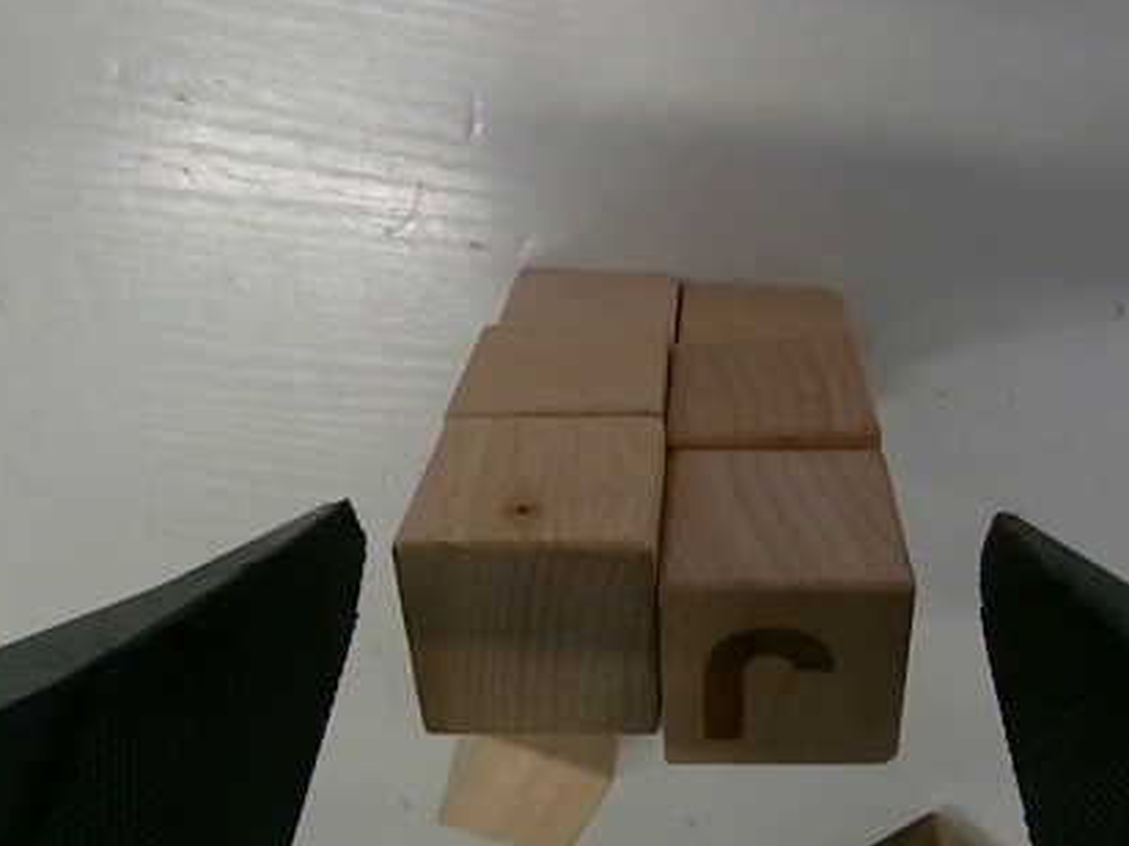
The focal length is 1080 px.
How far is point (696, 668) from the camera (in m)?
0.127
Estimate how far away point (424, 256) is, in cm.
19.9
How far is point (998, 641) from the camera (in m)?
0.137
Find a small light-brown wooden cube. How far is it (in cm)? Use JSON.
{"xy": [526, 545], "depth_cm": 12.2}
